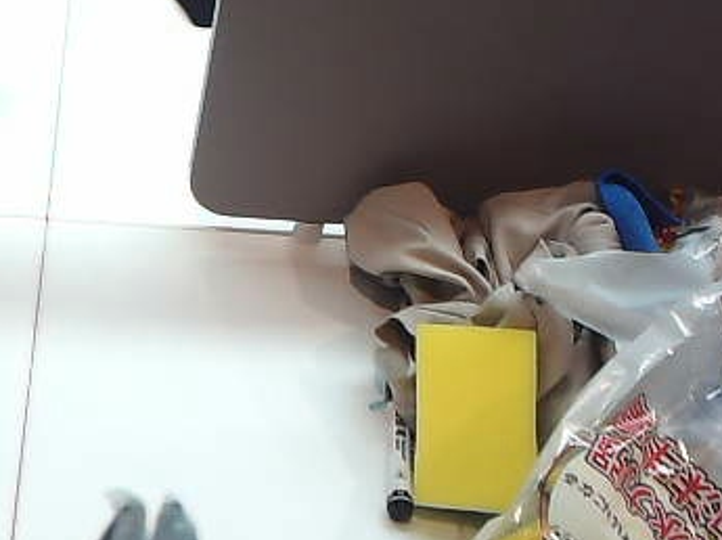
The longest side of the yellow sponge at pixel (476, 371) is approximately 4.0 inches.
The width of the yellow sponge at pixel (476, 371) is 2.6 inches.
